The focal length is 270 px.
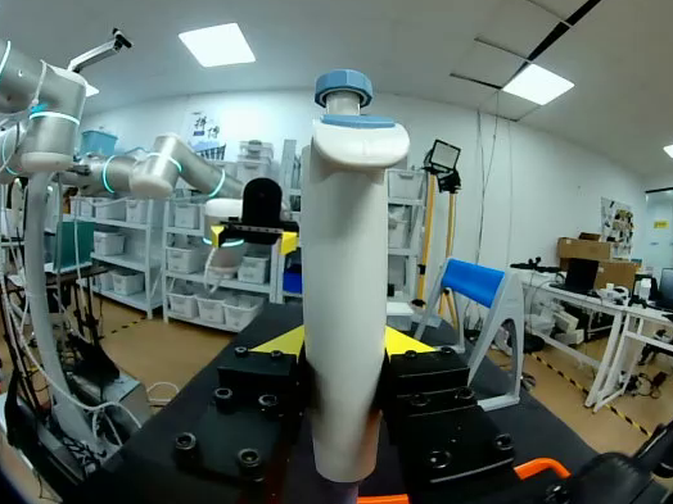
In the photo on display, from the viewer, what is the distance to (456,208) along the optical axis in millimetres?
2657

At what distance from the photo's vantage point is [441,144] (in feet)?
6.04

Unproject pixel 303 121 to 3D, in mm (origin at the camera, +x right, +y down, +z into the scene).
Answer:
(-361, -1391, 2646)

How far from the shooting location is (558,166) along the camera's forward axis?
2.59 metres

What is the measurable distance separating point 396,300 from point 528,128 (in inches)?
110.23

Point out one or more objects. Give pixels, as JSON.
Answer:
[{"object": "blue cap", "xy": [343, 86]}]

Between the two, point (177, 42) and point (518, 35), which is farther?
point (177, 42)

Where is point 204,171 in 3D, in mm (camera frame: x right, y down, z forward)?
(-420, -248, 761)

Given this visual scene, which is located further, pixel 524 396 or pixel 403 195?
pixel 403 195

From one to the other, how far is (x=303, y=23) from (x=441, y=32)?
1.07m

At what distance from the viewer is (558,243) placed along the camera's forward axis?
257.1 centimetres

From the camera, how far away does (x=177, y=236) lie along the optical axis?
8.757 feet

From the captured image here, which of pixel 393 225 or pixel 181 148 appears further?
pixel 393 225

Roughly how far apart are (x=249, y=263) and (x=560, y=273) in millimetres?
2802

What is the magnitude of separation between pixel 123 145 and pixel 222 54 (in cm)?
213.6

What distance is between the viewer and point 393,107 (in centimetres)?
260.7

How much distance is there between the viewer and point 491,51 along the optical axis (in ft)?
4.87

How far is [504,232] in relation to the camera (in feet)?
8.76
